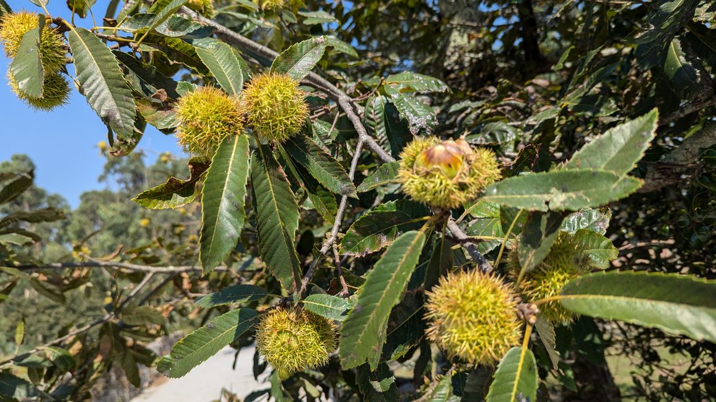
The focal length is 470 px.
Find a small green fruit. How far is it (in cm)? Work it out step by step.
Pixel: (445, 172)
Opposite edges: (398, 170), (500, 174)
Size in pixels = √((500 − 398)² + (174 − 170)²) = 102 px
Real size ≈ 6.8 cm
Depth = focal length × real size / size in pixels = 470 × 6.8 / 102 = 31.3 cm
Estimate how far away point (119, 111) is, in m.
0.395
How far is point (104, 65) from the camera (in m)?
0.402
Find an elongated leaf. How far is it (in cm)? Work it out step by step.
Pixel: (561, 190)
Opposite edges: (485, 195), (641, 183)
Size in pixels = √((641 − 485)² + (195 − 183)²) = 156 px
Real size ≈ 9.4 cm
Depth = focal length × real size / size in pixels = 470 × 9.4 / 156 = 28.3 cm
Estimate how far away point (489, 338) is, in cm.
28.9
